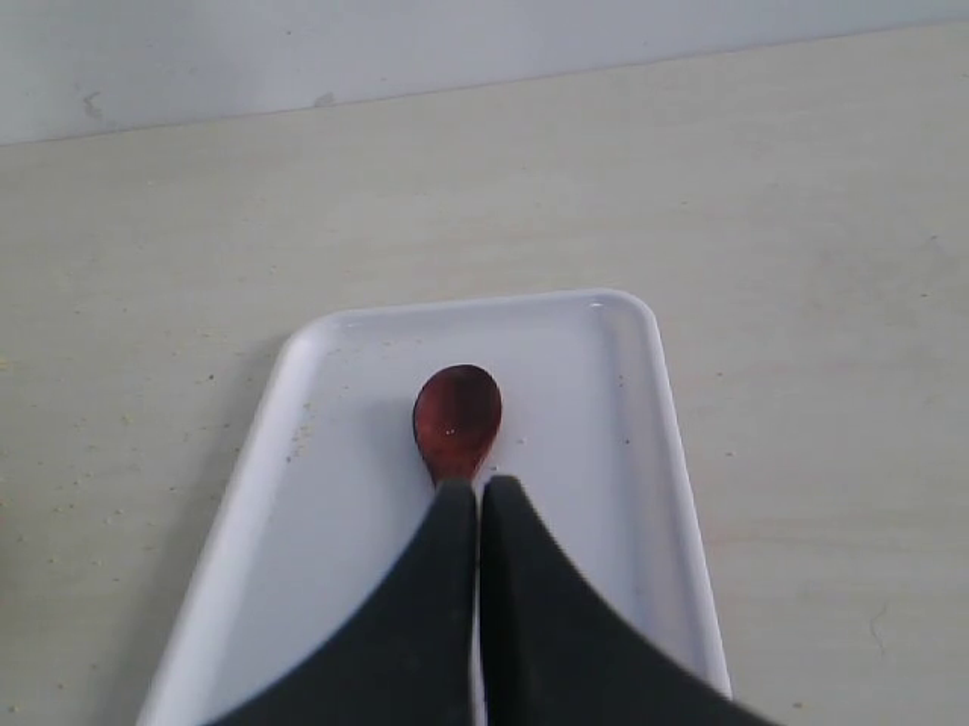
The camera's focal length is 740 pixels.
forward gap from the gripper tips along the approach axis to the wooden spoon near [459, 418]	198 mm.
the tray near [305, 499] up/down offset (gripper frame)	115 mm down.
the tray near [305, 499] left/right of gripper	Left.
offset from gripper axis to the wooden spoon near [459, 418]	7 mm left and 82 mm down.
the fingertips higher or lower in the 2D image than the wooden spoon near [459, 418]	Lower.
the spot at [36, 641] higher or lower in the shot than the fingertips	Lower.
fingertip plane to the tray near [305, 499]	185 mm.
